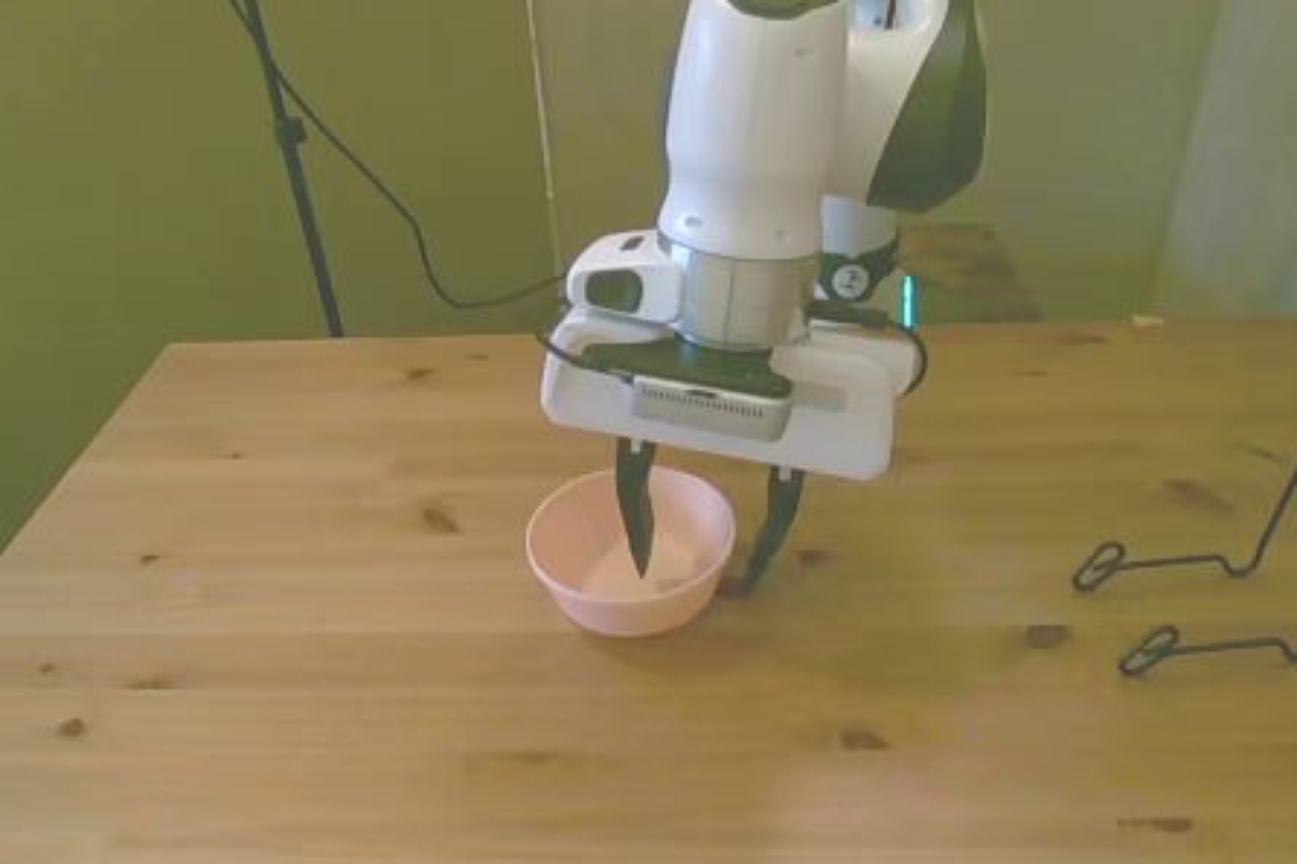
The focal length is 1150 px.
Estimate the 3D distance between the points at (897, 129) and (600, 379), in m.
0.209
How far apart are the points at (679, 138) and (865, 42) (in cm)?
13.5
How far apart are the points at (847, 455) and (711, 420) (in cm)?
7.7
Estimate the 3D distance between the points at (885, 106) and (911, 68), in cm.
2.5
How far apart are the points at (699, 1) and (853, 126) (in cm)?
11.7
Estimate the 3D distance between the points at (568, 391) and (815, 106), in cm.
21.0
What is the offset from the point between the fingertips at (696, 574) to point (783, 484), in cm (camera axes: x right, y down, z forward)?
4.8, -5.8, -5.1
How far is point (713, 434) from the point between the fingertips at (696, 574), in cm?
10.7
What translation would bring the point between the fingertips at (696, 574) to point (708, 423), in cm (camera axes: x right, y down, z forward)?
0.5, -9.3, -6.5
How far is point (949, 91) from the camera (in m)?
0.608
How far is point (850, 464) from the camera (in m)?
0.630
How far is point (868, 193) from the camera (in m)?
0.643
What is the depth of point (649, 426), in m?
0.647
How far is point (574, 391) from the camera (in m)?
0.648
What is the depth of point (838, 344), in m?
0.610
